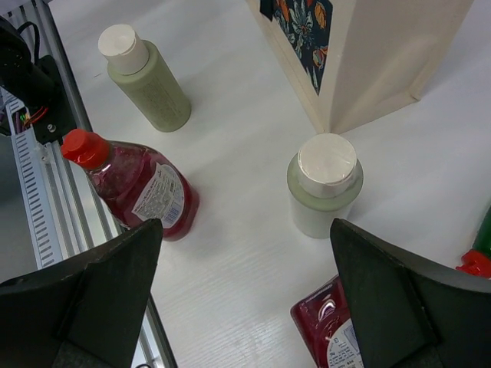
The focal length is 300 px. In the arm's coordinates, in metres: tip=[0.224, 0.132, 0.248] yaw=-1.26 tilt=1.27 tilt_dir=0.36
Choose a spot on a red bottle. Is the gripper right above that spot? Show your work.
Red bottle: at (321, 316)
Spot straight below the gripper: (278, 277)
Offset right in the image ≈ 0.043 m
Offset up in the image ≈ -0.044 m
Image right, in the arm's axes = (cos(yaw), sin(yaw)) = (cos(-1.26), sin(-1.26)) = (0.306, -0.952)
Image up, in the arm's axes = (-sin(yaw), cos(yaw)) = (0.952, 0.306)
Move = offset right × image right + offset up × image up = 0.043 × (0.306, -0.952) + (-0.044) × (0.952, 0.306) = (-0.029, -0.054) m
Goal = tip + move = (0.224, 0.132) + (-0.029, -0.054) = (0.195, 0.078) m
Distance to move = √((-0.029)² + (-0.054)²) = 0.061 m
Lined up (within 0.02 m)? 0.061 ≥ 0.02, so no
